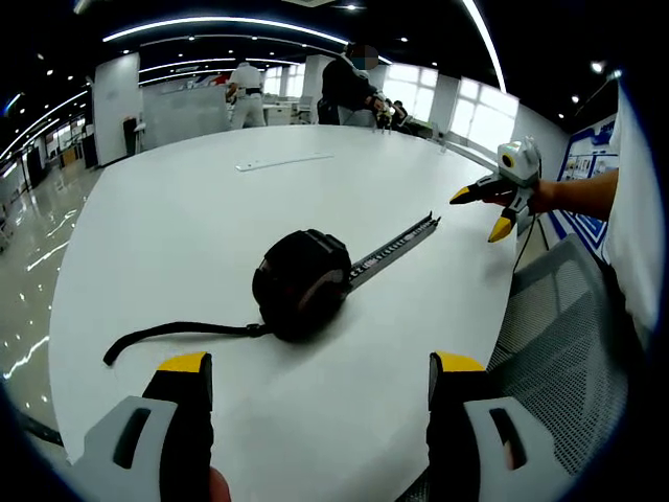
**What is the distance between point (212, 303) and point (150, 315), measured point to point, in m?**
approx. 0.077 m

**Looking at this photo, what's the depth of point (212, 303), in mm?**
approx. 199 mm

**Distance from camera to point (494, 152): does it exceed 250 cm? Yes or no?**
yes

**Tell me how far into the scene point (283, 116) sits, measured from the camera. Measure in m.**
approx. 2.969 m

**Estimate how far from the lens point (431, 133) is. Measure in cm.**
approx. 395.4 cm

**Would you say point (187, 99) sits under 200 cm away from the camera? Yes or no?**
yes

